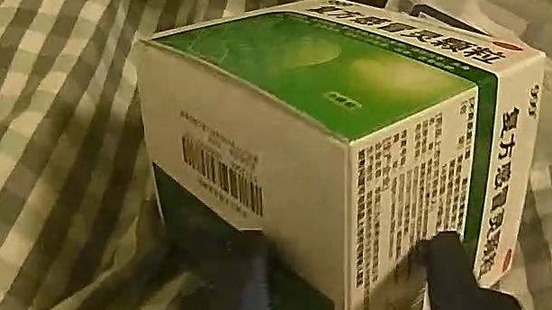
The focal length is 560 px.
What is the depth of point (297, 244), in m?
0.12
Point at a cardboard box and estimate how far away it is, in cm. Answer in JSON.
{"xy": [330, 126], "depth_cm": 9.9}
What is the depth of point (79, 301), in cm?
15.0
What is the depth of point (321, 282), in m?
0.11
